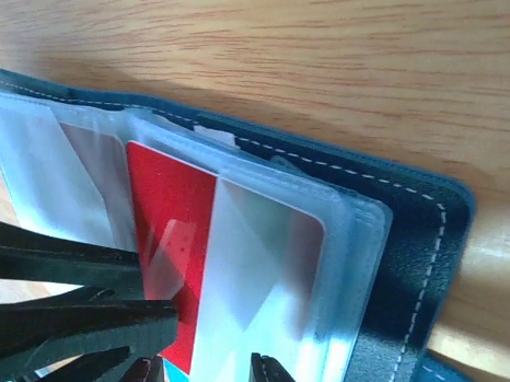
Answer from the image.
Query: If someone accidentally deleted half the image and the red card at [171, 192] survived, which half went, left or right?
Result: right
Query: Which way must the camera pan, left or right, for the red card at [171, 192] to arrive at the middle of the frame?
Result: left
